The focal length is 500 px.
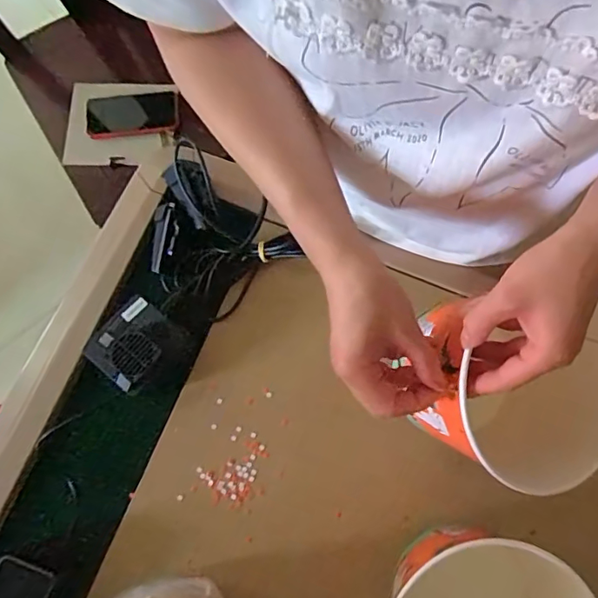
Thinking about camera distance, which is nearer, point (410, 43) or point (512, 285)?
point (410, 43)

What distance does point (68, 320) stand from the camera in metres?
0.559

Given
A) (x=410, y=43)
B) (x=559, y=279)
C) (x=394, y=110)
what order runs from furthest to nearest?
(x=394, y=110) > (x=559, y=279) > (x=410, y=43)

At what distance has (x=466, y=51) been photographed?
9.69 inches

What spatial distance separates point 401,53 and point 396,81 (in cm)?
1.8

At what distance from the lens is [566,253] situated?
0.915 feet

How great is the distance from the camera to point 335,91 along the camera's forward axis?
0.307 m

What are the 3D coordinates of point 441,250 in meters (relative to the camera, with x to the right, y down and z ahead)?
(0.142, -0.047, 0.487)

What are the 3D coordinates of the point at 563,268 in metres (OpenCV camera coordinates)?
(0.155, -0.018, 0.279)

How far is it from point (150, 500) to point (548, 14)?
19.93 inches

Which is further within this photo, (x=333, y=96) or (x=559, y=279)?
(x=333, y=96)

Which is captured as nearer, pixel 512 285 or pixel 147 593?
pixel 512 285

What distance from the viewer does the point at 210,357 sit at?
0.535 metres

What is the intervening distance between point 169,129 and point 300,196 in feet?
2.307

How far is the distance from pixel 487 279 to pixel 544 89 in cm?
31.3

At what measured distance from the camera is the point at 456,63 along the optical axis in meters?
0.253

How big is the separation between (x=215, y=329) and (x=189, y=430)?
0.104 meters

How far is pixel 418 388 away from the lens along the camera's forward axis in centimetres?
34.1

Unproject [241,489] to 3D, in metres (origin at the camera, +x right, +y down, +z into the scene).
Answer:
(-0.055, 0.189, 0.502)

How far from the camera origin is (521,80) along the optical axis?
0.247 metres

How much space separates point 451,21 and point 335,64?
67mm

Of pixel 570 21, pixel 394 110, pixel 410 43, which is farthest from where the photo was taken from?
pixel 394 110

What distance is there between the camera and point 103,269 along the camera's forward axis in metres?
0.566
